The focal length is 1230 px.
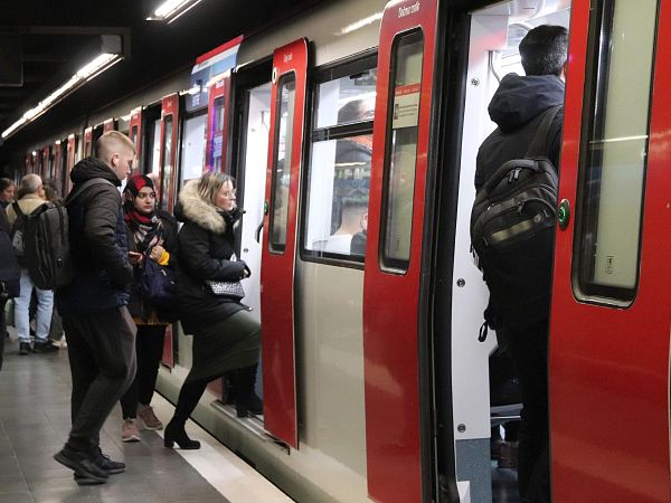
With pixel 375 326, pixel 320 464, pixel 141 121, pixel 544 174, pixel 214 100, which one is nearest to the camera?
pixel 544 174

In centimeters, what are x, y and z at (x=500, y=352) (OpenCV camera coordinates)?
(61, 38, 459)

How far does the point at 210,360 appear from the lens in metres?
6.80

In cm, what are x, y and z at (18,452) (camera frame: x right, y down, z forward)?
(-179, 113, 691)

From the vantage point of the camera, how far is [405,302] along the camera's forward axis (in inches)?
177

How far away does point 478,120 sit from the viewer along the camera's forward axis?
4.45m

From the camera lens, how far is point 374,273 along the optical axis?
4.81 metres

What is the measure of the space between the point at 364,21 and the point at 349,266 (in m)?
1.06

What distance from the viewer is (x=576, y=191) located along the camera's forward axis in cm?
323

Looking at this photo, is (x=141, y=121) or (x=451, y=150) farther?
(x=141, y=121)

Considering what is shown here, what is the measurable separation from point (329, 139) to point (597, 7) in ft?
8.81

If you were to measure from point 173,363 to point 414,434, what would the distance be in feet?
15.8

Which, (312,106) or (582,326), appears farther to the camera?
(312,106)

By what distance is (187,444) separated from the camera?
690 cm

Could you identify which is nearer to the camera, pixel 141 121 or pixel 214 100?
pixel 214 100

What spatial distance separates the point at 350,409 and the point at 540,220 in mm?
1784

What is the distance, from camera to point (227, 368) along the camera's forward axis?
22.2 feet

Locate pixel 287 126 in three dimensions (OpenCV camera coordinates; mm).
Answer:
(-244, -639, 6290)

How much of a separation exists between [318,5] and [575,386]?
10.3 feet

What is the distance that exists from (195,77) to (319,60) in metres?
2.85

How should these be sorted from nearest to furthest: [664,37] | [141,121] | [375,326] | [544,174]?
[664,37], [544,174], [375,326], [141,121]

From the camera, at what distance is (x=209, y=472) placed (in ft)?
20.9

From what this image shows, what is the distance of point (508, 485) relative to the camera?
5.49m
